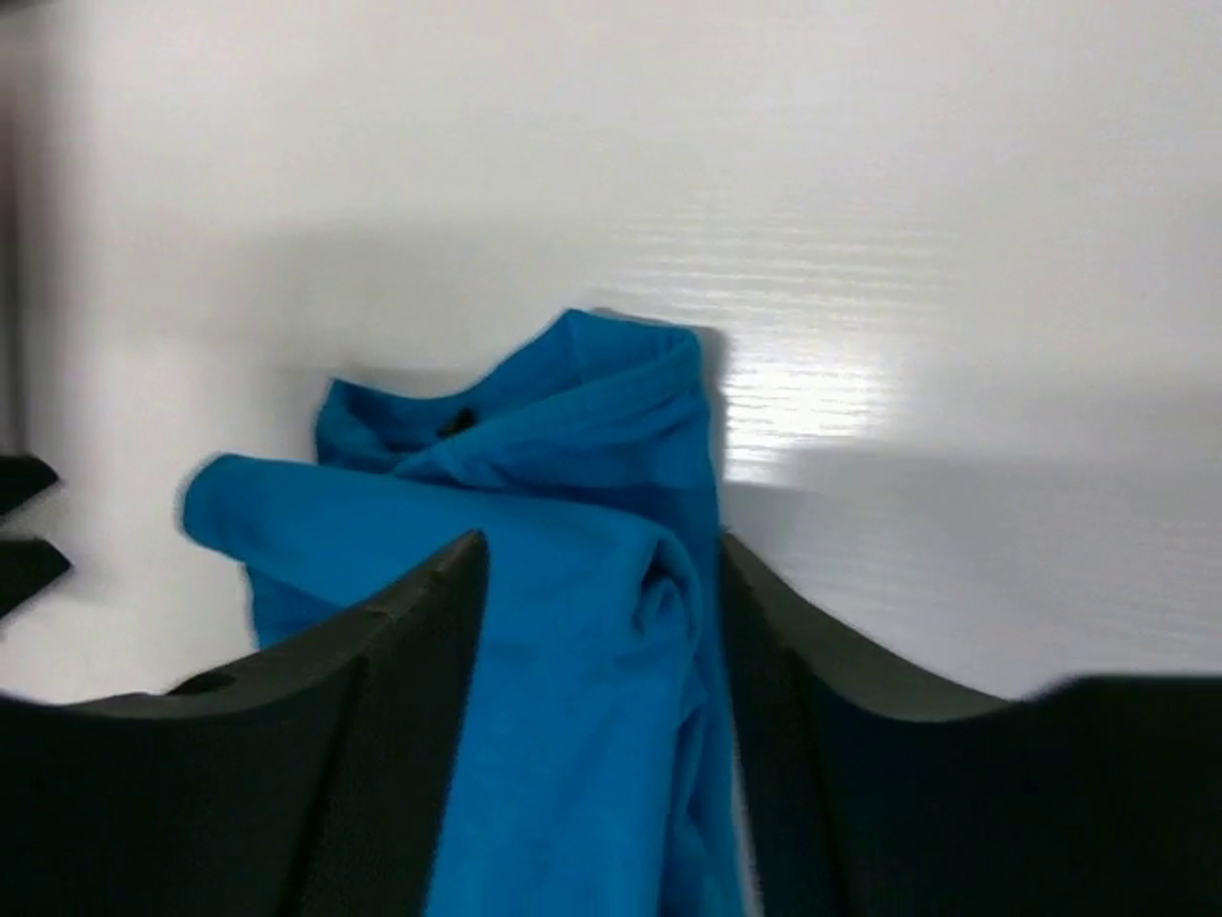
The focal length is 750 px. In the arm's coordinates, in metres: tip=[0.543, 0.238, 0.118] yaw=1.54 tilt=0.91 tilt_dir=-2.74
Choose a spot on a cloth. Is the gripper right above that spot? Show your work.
Cloth: pixel (592, 803)
Going straight down, the gripper lands at: (759, 494)
Error right in the image ≈ -0.034 m
Error up in the image ≈ -0.090 m
Image right, in the arm's axes = (cos(yaw), sin(yaw)) = (cos(1.54), sin(1.54)) = (0.031, 1.000)
Image up, in the arm's axes = (-sin(yaw), cos(yaw)) = (-1.000, 0.031)
Move = error right * image right + error up * image up = -0.034 * (0.031, 1.000) + (-0.090) * (-1.000, 0.031) = (0.089, -0.037) m
Target = tip + move = (0.543, 0.238) + (0.089, -0.037) = (0.632, 0.201) m
Length of the move = sqrt(0.089^2 + (-0.037)^2) = 0.096 m
Lined up (within 0.02 m)? 0.096 >= 0.02, so no
